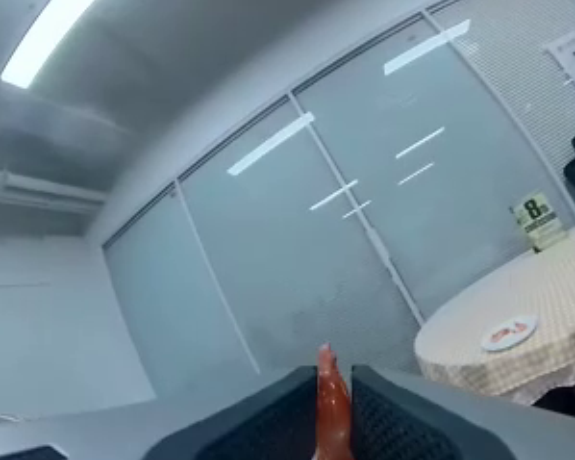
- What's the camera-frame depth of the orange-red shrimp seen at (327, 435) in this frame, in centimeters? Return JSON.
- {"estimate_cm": 9.8}
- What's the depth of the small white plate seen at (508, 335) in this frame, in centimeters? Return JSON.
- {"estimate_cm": 55.5}
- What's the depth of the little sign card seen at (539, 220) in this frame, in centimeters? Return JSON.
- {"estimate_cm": 96.9}
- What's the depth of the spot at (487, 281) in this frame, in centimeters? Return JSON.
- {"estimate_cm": 112.6}
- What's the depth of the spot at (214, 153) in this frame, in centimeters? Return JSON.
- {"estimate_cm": 207.4}
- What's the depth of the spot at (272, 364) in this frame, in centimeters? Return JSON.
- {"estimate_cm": 178.7}
